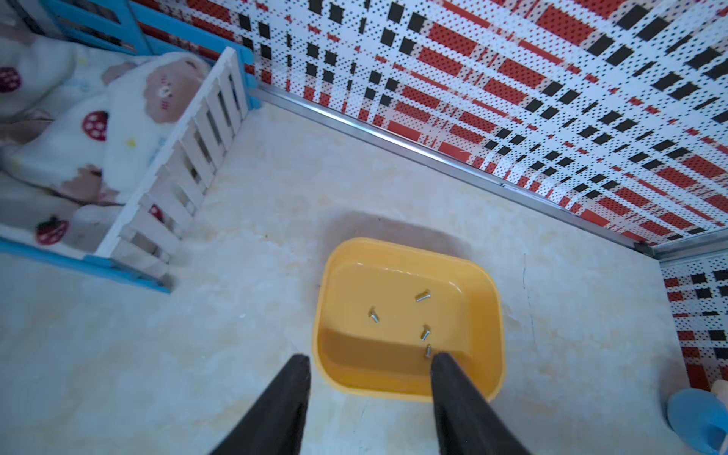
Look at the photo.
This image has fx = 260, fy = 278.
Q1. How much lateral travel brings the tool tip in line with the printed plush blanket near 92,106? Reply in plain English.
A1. Lining my fingers up with the printed plush blanket near 92,106 takes a sideways move of 30.5 cm left.

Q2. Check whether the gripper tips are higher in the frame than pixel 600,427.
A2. Yes.

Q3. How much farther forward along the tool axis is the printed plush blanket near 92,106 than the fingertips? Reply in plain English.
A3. Projected onto the approach axis, the distance from the fingertips to the printed plush blanket near 92,106 comes to 24.5 cm.

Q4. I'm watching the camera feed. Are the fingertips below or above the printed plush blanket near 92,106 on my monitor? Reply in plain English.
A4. In the photo, the fingertips are below the printed plush blanket near 92,106.

